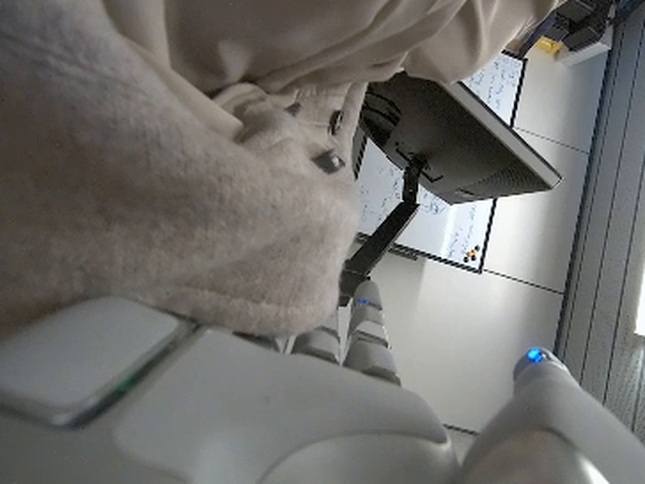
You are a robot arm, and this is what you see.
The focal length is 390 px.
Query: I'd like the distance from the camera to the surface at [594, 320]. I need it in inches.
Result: 74.8
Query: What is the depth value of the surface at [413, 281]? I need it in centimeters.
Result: 220.6
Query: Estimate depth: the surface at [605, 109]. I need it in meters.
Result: 2.299
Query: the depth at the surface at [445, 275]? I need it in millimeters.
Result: 2213
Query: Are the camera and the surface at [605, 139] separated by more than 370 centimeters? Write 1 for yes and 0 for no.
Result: 0
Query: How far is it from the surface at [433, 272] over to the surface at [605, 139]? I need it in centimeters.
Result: 135.0
